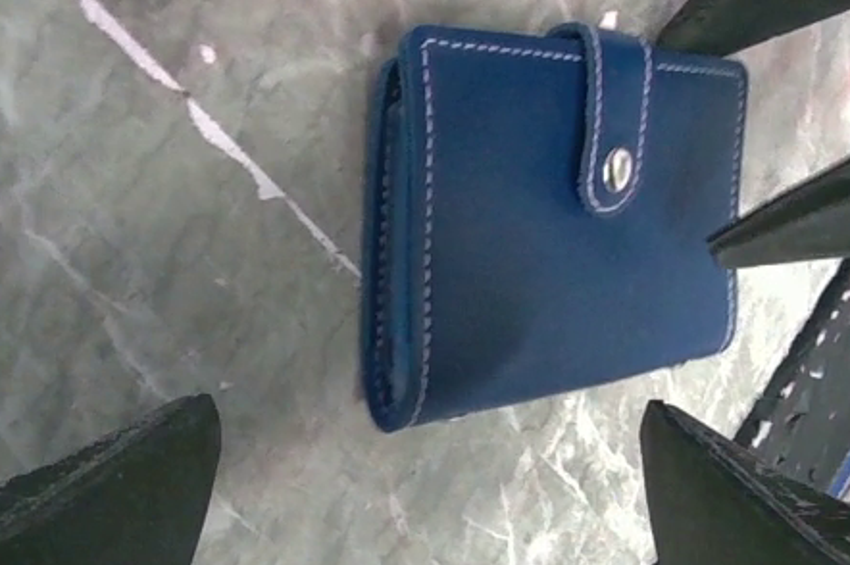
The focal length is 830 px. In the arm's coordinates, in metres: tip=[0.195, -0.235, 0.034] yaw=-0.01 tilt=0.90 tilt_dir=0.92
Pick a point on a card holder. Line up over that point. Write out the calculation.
Card holder: at (549, 221)
Going straight down, the gripper lands at: (361, 388)
Gap right in the picture: about 0.038 m
Gap up in the picture: about 0.032 m
Picture right, in the arm's axes = (cos(yaw), sin(yaw)) = (cos(-0.01), sin(-0.01)) = (1.000, -0.010)
Picture up, in the arm's axes = (-sin(yaw), cos(yaw)) = (0.010, 1.000)
Move = gap right * picture right + gap up * picture up = 0.038 * (1.000, -0.010) + 0.032 * (0.010, 1.000) = (0.038, 0.032) m
Target = tip + move = (0.195, -0.235) + (0.038, 0.032) = (0.233, -0.203) m
Length of the move = sqrt(0.038^2 + 0.032^2) = 0.050 m
Already lined up (within 0.02 m)? 0.050 >= 0.02, so no
